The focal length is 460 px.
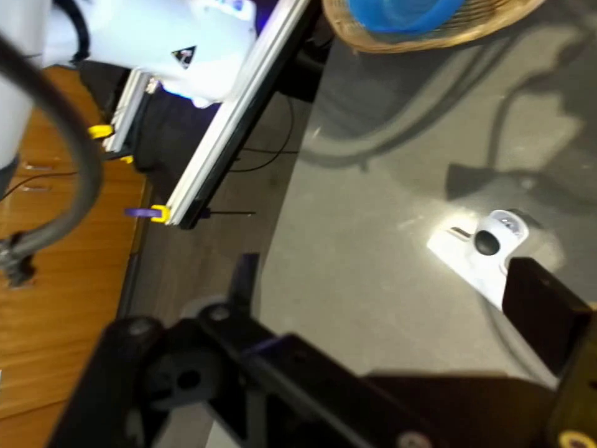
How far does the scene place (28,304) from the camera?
185.9 cm

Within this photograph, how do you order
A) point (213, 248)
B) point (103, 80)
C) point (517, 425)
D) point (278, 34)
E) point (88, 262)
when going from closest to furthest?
point (517, 425) → point (278, 34) → point (103, 80) → point (213, 248) → point (88, 262)

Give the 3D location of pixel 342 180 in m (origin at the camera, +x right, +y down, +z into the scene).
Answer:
(0.049, -0.049, 0.505)

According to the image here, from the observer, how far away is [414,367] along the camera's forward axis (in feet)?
1.491

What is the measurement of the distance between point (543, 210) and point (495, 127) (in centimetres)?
8.3

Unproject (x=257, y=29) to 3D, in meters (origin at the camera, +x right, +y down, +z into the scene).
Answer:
(-0.062, -0.297, 0.696)

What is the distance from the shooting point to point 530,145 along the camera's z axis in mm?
386

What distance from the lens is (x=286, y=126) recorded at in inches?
62.08

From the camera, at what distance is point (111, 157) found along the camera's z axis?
992 millimetres

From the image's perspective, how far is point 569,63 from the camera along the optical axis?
36.8 cm

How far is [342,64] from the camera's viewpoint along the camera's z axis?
0.507 meters

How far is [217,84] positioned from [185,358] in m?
0.628

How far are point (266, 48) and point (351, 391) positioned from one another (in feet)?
2.078

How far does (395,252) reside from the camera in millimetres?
466

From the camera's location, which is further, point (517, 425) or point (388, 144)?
point (388, 144)

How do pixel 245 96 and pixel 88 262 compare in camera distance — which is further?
pixel 88 262

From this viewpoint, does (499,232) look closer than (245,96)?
Yes

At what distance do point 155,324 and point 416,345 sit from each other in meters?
0.387

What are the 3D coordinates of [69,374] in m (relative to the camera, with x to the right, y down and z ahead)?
(-1.063, 0.700, 2.130)

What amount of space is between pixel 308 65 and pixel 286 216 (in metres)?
0.301

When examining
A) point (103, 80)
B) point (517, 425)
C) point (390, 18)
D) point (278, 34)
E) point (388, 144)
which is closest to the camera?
point (517, 425)

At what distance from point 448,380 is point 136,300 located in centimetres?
225.9

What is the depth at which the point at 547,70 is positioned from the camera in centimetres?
37.8
